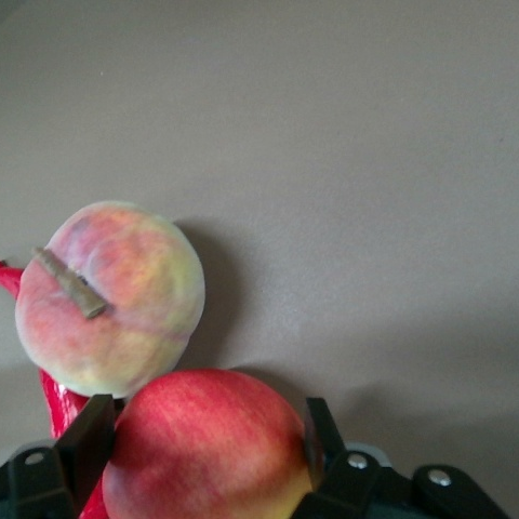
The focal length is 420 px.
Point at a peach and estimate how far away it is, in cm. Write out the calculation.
Location: (127, 253)
Edges: (50, 375), (175, 227)
Size in pixels = sqrt((175 - 50)^2 + (375 - 227)^2) = 194 px
Physical size ≈ 7.3 cm
Depth = focal length * physical size / size in pixels = 420 * 7.3 / 194 = 15.8 cm
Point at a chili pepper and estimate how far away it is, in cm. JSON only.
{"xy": [65, 404], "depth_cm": 18.5}
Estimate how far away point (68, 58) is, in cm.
25.5
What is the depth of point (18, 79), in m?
0.266
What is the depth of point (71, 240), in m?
0.159
